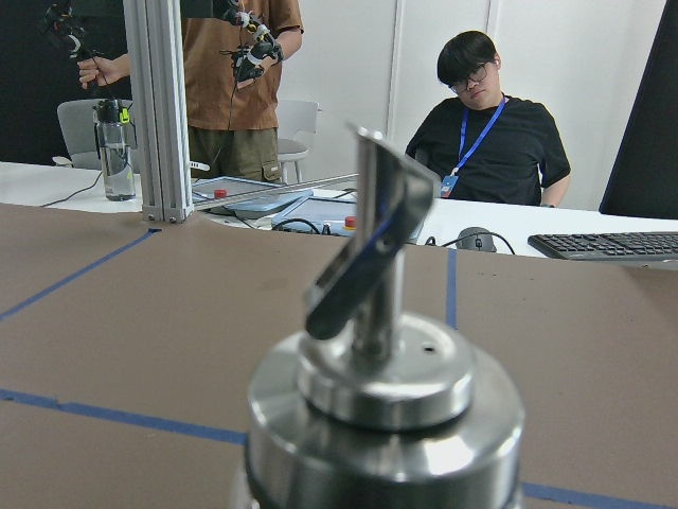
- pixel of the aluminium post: (159, 106)
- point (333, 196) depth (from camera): 124 cm
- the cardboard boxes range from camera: no cardboard boxes visible
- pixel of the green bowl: can't see any green bowl
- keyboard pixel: (609, 246)
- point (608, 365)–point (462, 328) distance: 12 cm
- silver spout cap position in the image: (381, 318)
